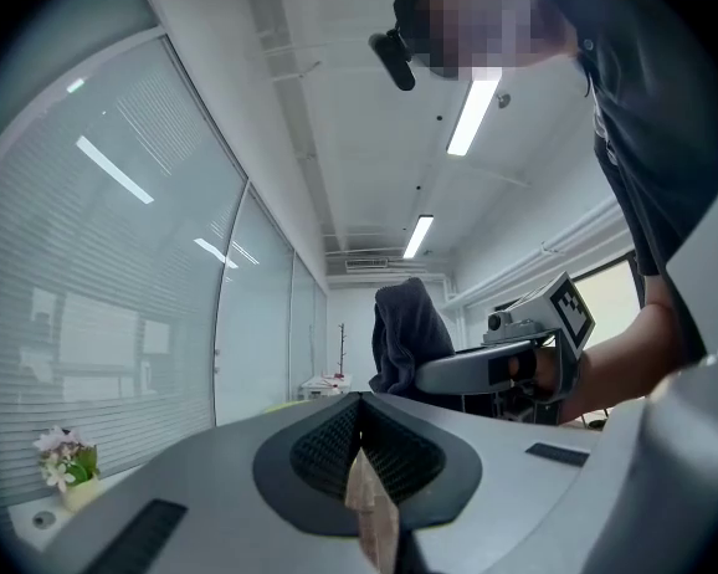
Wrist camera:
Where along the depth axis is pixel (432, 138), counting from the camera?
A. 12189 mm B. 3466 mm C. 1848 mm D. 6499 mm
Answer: C.
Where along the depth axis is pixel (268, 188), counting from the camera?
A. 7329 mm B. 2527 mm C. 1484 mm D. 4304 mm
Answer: C.
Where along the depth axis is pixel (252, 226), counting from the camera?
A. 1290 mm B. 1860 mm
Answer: A.
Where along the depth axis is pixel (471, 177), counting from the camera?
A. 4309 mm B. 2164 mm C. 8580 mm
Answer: B.
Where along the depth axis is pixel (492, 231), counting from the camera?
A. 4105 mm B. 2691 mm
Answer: B.
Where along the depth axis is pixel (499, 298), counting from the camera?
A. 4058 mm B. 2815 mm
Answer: B.
